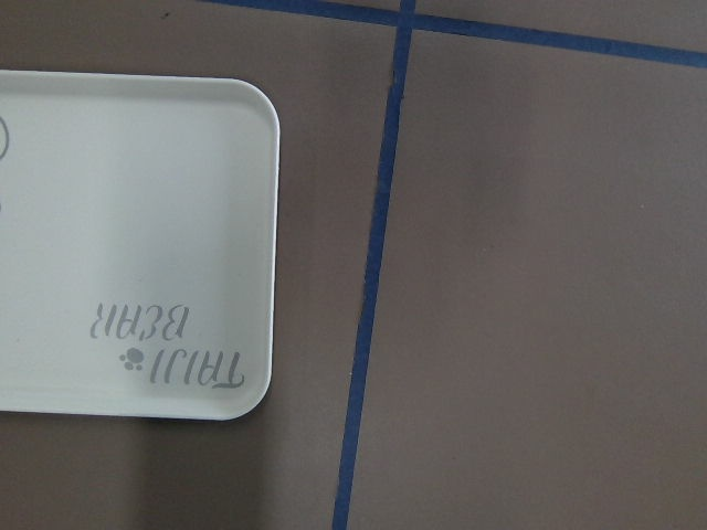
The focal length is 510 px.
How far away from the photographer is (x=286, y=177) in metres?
0.346

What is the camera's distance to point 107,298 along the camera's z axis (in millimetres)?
346

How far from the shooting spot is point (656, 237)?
0.353m

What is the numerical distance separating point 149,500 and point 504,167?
33.5 cm

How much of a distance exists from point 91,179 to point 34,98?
2.55 inches

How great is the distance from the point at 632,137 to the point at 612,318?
4.94 inches

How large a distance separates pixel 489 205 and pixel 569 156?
0.064 metres

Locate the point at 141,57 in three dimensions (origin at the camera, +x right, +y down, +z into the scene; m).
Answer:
(-0.143, -0.138, 0.342)

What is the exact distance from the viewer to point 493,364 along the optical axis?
354 millimetres

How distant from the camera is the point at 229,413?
34.6 centimetres

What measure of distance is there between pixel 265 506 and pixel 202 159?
0.242 metres

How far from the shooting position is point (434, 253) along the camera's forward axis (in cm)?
35.0

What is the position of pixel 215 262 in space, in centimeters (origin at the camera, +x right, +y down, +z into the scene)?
(-9.4, -0.1, 34.6)

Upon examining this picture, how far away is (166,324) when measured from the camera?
0.347 metres

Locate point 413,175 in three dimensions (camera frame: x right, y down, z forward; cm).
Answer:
(4.0, -6.0, 34.8)

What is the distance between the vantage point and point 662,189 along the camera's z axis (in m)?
0.352

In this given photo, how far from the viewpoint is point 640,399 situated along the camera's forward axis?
35.7 centimetres

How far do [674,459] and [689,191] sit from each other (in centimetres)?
18.9
